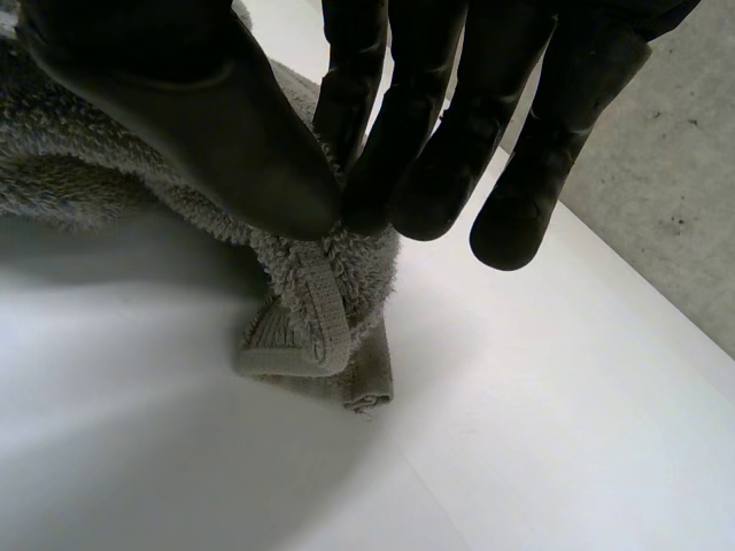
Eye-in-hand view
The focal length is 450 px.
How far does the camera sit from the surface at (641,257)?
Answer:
That's 58.1 cm.
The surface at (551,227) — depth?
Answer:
The surface at (551,227) sits about 53.0 cm away.
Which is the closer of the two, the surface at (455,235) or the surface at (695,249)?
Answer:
That would be the surface at (455,235).
